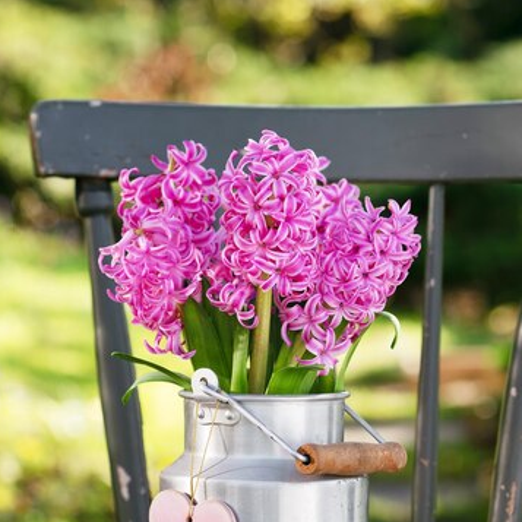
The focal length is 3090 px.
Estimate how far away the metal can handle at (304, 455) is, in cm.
188.1
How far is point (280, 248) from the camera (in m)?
1.885
